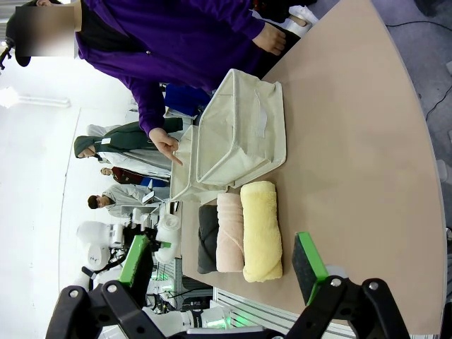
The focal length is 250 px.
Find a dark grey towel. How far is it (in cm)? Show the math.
Location: (207, 233)
Edges: (207, 273), (208, 205)
Size in the image = √((208 − 207)² + (273 − 205)²) = 68 px
Physical size ≈ 21.2 cm
Depth = focal length × physical size ÷ size in the image = 250 × 21.2 ÷ 68 = 77.9 cm
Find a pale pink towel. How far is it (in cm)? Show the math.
Location: (229, 240)
Edges: (229, 193), (230, 271)
Size in the image = √((230 − 229)² + (271 − 193)²) = 78 px
Physical size ≈ 20.8 cm
Depth = focal length × physical size ÷ size in the image = 250 × 20.8 ÷ 78 = 66.7 cm
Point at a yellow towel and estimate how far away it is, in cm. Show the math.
Location: (263, 247)
Edges: (259, 181), (263, 280)
Size in the image = √((263 − 259)² + (280 − 181)²) = 99 px
Physical size ≈ 20.9 cm
Depth = focal length × physical size ÷ size in the image = 250 × 20.9 ÷ 99 = 52.8 cm
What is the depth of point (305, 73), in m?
0.516
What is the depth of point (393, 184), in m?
0.306
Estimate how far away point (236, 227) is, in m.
0.656
